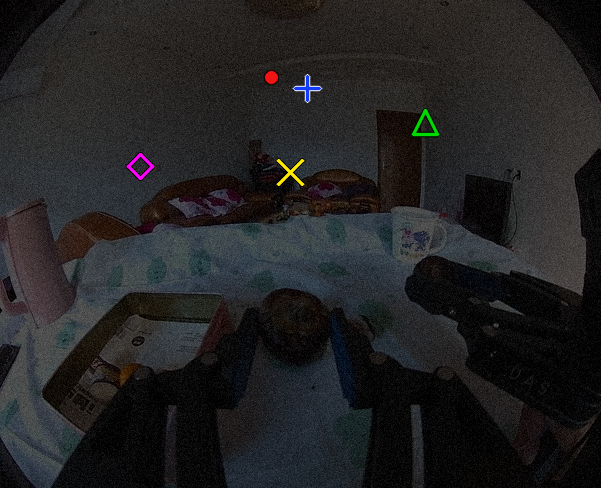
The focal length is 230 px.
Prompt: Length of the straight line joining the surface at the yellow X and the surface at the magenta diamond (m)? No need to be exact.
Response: 2.9 m

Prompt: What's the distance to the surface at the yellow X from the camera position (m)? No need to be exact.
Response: 4.4 m

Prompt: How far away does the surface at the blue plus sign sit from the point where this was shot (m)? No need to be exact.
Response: 3.8 m

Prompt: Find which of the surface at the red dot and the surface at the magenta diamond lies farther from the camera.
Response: The surface at the red dot

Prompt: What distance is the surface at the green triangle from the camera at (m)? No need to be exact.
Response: 3.3 m

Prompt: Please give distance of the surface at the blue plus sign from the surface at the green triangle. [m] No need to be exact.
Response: 2.4 m

